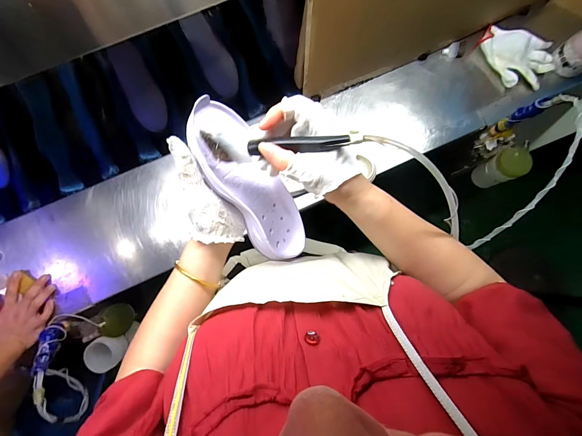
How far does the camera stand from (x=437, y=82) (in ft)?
2.346

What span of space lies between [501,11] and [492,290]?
766mm

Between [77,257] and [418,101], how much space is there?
847 mm

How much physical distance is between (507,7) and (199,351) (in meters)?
0.956

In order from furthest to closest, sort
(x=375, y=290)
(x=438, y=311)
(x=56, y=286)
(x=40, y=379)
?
1. (x=56, y=286)
2. (x=40, y=379)
3. (x=375, y=290)
4. (x=438, y=311)

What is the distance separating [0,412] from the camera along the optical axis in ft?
2.419

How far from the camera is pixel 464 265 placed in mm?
330

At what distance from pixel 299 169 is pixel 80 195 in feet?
1.989

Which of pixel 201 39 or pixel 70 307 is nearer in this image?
pixel 70 307

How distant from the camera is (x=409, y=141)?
70.2cm

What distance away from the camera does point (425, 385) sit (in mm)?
199

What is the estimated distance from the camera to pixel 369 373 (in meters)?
0.212

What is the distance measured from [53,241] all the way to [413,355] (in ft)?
2.432

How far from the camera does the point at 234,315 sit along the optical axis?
10.66 inches

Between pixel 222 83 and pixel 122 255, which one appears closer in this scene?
pixel 122 255

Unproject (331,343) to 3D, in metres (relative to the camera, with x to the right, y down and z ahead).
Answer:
(0.033, 0.103, 0.244)

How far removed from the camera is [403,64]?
2.382ft

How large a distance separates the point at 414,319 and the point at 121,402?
24.1cm

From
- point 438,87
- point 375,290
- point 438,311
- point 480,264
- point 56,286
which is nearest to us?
point 438,311

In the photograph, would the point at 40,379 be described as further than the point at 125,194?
No

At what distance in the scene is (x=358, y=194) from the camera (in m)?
0.299

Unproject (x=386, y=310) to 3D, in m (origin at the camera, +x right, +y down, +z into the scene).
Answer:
(0.080, 0.077, 0.249)

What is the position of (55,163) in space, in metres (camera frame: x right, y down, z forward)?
(-0.561, -0.131, 0.709)
